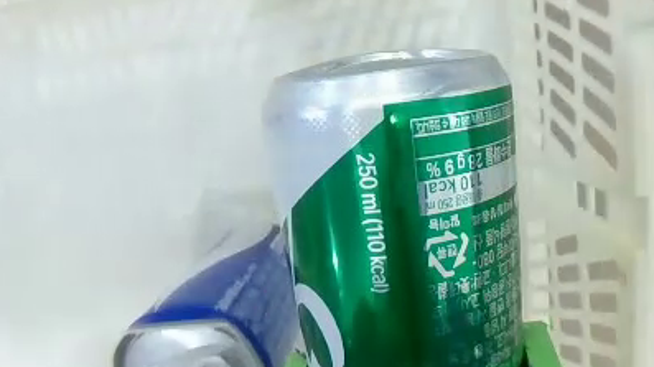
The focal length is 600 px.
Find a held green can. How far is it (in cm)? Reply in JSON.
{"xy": [415, 290], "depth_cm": 11.0}
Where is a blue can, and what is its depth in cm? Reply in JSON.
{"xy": [216, 339], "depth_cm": 16.7}
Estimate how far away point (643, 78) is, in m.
0.15
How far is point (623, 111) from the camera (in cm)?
16.6
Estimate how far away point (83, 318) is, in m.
0.29
